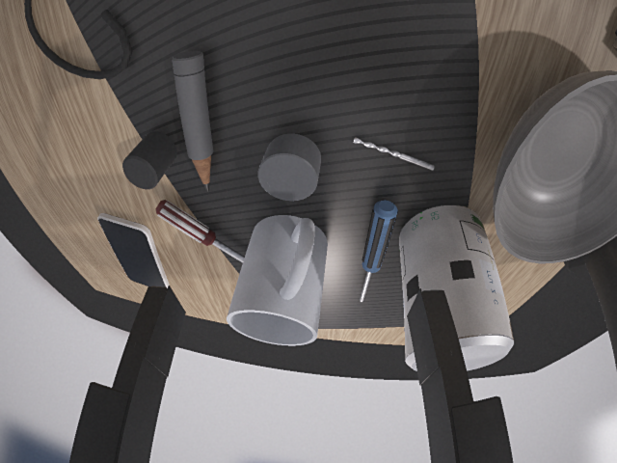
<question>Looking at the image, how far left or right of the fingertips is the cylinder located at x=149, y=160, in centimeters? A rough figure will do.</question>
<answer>left 10 cm</answer>
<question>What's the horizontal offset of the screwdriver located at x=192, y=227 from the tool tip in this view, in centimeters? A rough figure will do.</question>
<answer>left 10 cm</answer>
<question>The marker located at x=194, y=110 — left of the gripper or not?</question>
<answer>yes</answer>
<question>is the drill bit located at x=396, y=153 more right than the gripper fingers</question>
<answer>yes</answer>
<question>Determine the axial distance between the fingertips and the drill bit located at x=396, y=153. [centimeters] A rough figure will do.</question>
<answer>9 cm</answer>
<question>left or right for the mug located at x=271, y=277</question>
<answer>left</answer>
